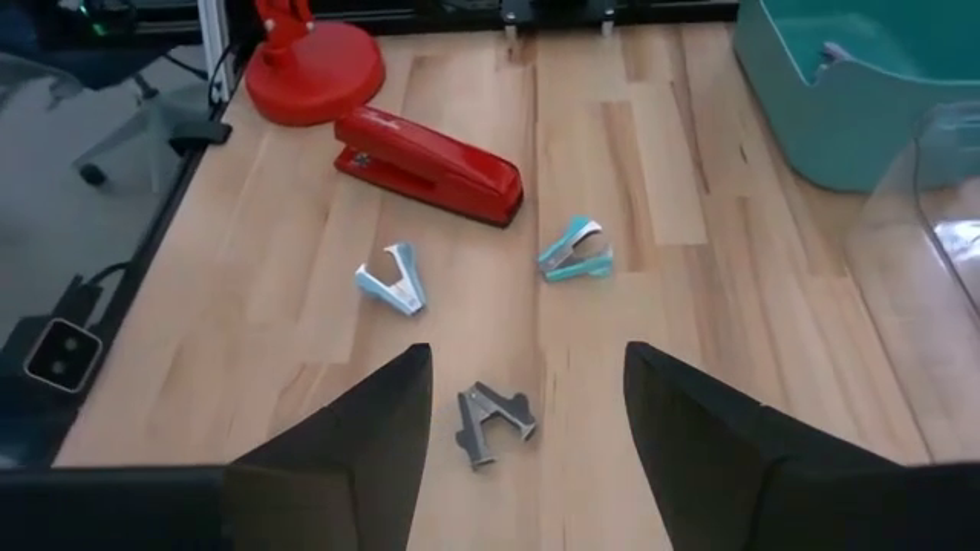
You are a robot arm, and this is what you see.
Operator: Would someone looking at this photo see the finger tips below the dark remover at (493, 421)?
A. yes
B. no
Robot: B. no
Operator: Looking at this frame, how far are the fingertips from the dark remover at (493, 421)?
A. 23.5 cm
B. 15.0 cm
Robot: A. 23.5 cm
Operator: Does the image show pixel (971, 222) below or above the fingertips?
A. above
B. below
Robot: A. above
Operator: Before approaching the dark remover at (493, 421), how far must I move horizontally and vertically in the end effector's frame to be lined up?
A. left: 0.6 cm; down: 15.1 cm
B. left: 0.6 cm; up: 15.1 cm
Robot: A. left: 0.6 cm; down: 15.1 cm
